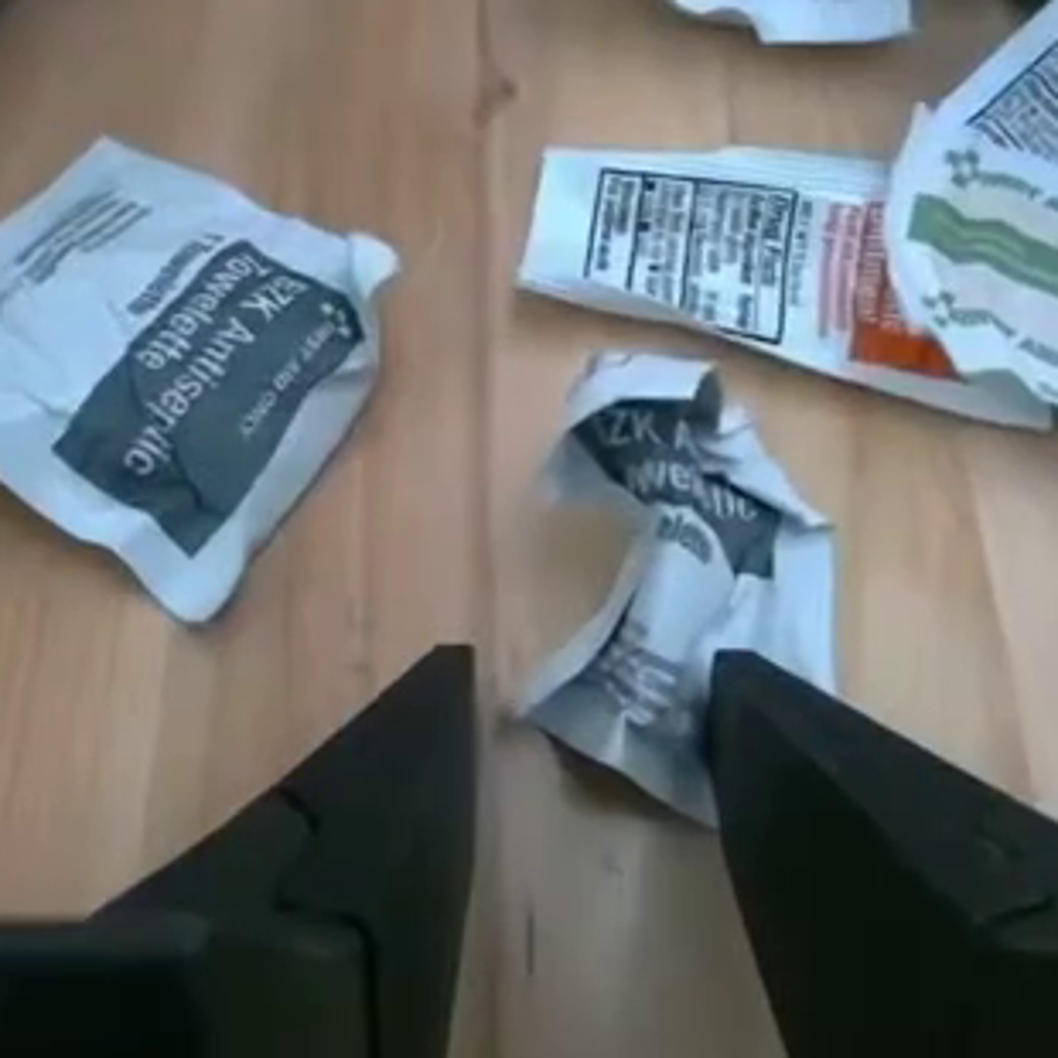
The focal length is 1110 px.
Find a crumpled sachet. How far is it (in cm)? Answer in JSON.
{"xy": [656, 578], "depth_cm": 11.0}
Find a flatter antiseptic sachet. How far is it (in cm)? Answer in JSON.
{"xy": [124, 360], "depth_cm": 12.0}
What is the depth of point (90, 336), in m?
0.12
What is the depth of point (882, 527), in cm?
12.2
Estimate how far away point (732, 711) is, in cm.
9.5
